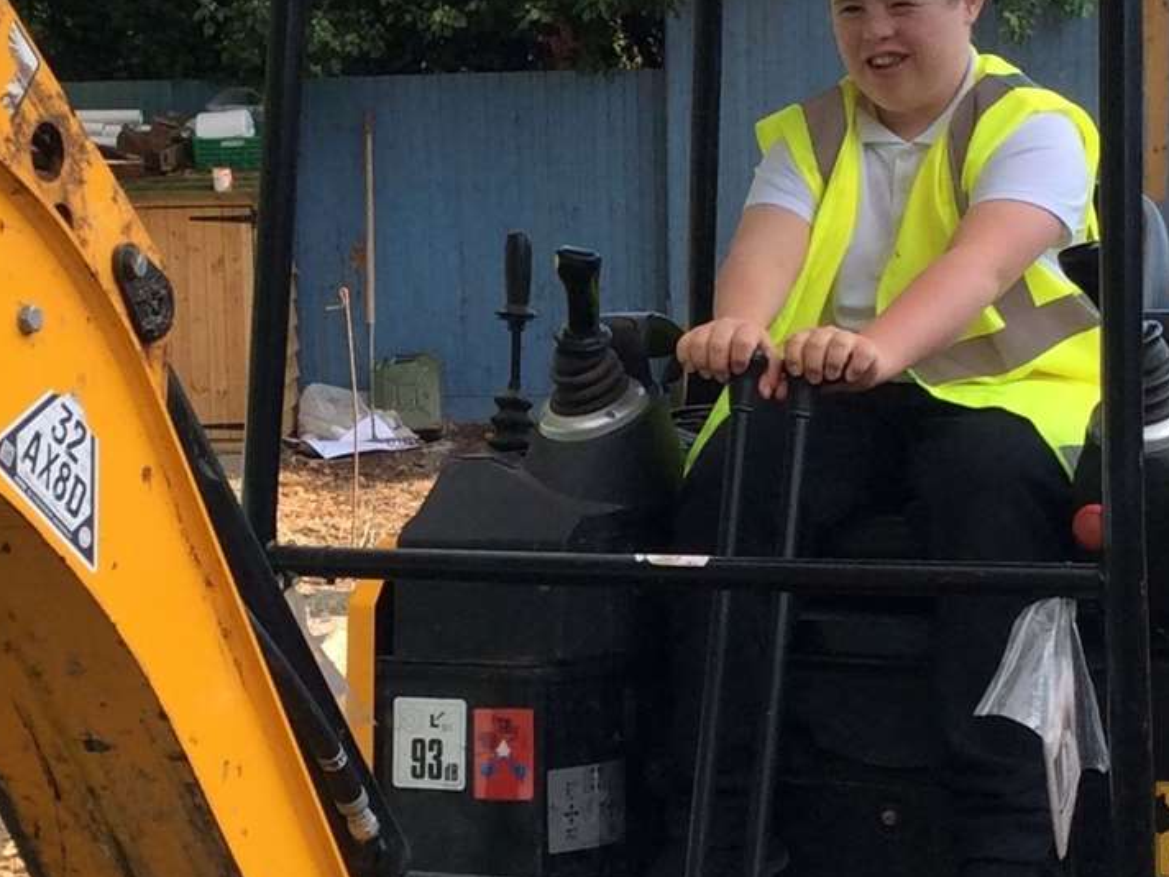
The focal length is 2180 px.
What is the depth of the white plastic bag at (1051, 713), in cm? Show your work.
Edge pixels: (1014, 623), (1068, 855)
True span: about 29.5 cm
Apparent span = sqrt((1068 - 1014)^2 + (855 - 623)^2) = 238 px
Depth = focal length * true span / apparent span = 2180 * 29.5 / 238 = 270.2 cm
